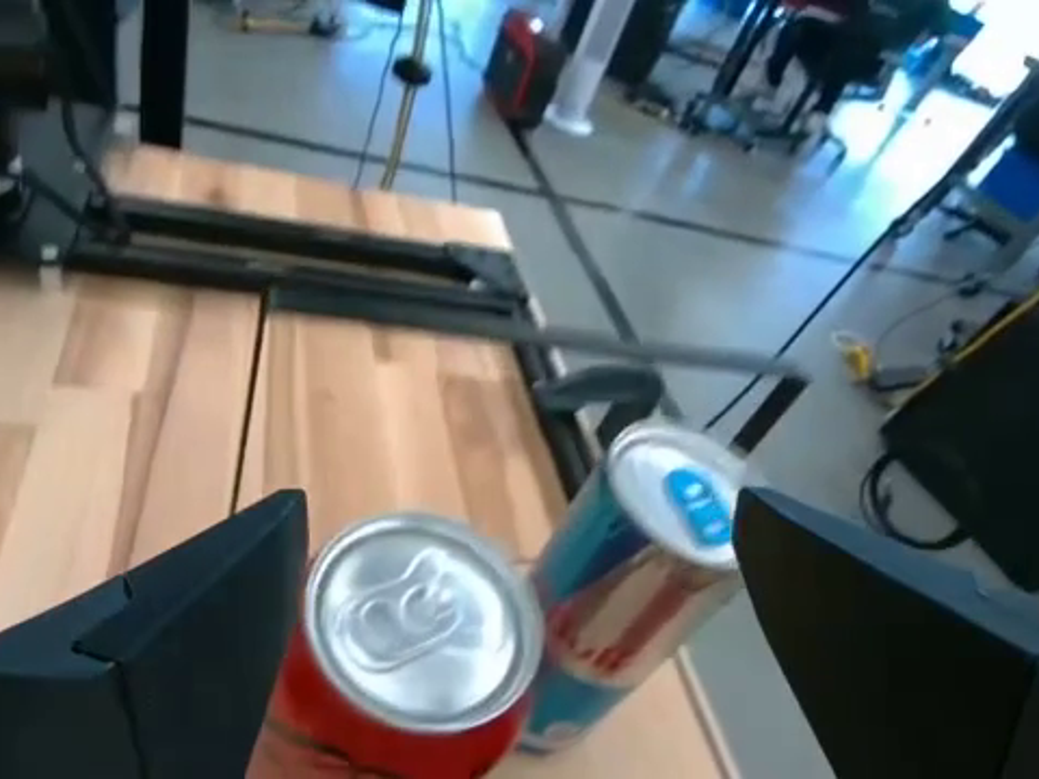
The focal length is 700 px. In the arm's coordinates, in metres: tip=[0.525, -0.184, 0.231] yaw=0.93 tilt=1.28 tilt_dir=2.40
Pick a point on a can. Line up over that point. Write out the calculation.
Can: at (635, 572)
Spot straight below the gripper: (426, 693)
Offset right in the picture ~ 0.056 m
Offset up in the picture ~ 0.043 m
Picture right, in the arm's axes = (cos(yaw), sin(yaw)) = (cos(0.93), sin(0.93)) = (0.598, 0.802)
Picture up, in the arm's axes = (-sin(yaw), cos(yaw)) = (-0.802, 0.598)
Move = offset right * picture right + offset up * picture up = 0.056 * (0.598, 0.802) + 0.043 * (-0.802, 0.598) = (-0.001, 0.071) m
Goal = tip + move = (0.525, -0.184) + (-0.001, 0.071) = (0.524, -0.113) m
Distance to move = sqrt((-0.001)**2 + 0.071**2) = 0.071 m
Lined up already (within 0.02 m)? 0.071 >= 0.02, so no
